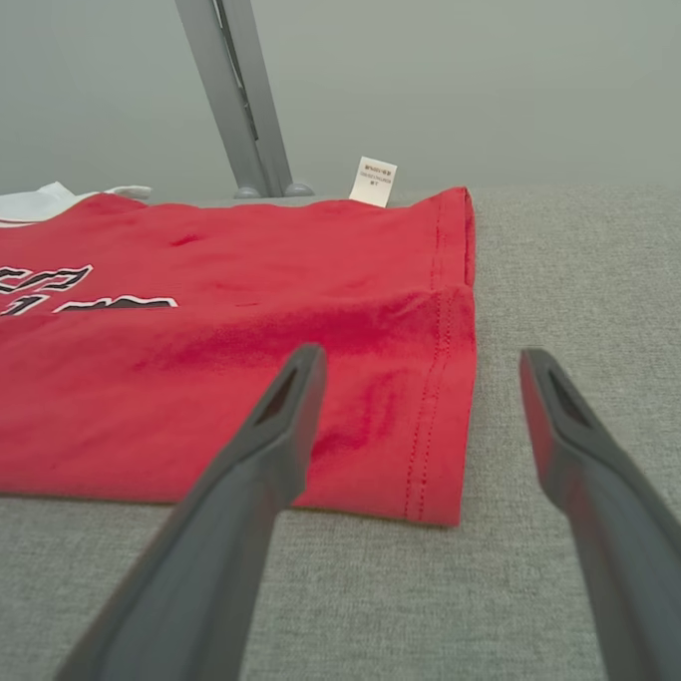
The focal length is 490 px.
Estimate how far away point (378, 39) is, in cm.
54.7
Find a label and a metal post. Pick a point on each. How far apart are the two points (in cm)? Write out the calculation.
Label: at (373, 181), depth: about 33.6 cm
Metal post: at (236, 74), depth: about 57.9 cm
Offset across the image: about 26.7 cm
Depth offset = 57.9 - 33.6 = 24.3 cm
Distance = sqrt(offset across the image^2 + depth offset^2) = sqrt(26.7^2 + 24.3^2) = 36.1 cm
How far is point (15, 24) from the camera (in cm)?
53.3
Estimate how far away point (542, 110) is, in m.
0.596
